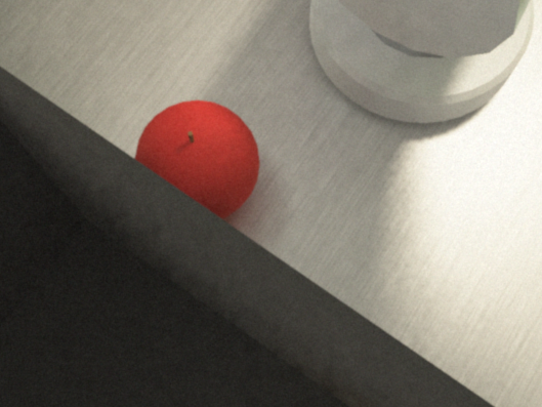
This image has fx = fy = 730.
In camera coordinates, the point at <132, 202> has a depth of 273 millimetres.
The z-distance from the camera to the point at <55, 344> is 430 millimetres.
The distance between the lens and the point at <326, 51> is 459 millimetres.
